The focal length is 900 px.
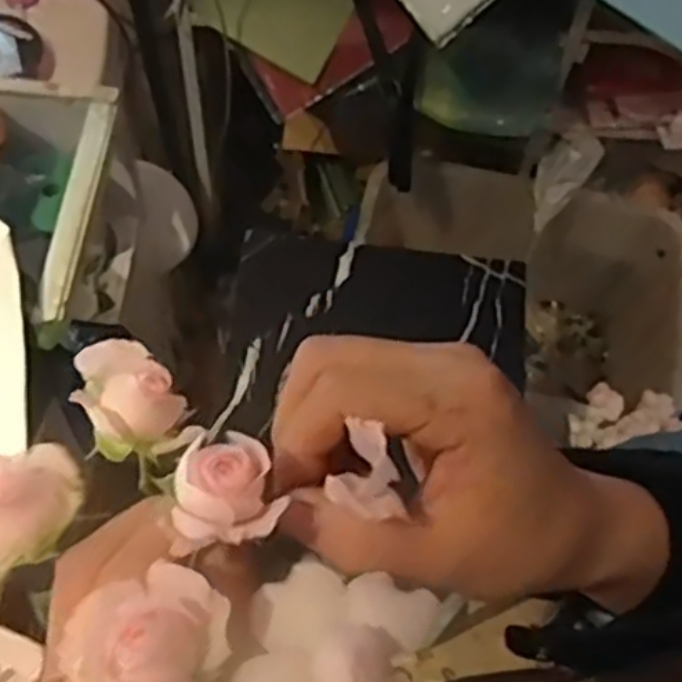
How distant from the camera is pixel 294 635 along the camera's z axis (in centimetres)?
22.9

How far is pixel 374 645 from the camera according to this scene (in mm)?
216

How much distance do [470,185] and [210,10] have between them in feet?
1.813

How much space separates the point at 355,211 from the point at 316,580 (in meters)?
1.265

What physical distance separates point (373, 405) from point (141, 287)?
1.361 metres

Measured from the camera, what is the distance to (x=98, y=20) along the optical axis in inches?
46.24

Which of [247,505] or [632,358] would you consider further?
[632,358]

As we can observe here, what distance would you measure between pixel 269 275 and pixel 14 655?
27.98 inches

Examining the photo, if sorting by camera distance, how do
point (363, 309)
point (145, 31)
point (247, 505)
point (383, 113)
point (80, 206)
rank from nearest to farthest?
point (247, 505) < point (80, 206) < point (363, 309) < point (383, 113) < point (145, 31)

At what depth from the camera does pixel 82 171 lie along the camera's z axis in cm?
77.7

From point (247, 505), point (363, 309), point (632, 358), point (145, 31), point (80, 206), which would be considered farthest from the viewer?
point (632, 358)

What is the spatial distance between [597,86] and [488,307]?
65.0 cm

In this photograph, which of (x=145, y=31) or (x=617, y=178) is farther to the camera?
(x=617, y=178)

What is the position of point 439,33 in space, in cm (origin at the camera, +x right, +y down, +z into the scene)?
(11.1, -34.7, 102.7)

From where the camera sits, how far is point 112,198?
937 mm

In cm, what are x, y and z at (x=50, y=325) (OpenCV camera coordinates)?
(-22.6, -1.2, 69.0)

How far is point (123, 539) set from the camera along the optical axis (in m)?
0.247

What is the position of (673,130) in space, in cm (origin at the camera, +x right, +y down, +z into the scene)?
(50.9, -32.3, 140.6)

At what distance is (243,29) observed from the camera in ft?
3.833

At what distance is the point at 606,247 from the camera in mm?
1544

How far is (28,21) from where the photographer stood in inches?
44.51

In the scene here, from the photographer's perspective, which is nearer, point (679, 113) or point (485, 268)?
point (485, 268)

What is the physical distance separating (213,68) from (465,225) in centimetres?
52.1
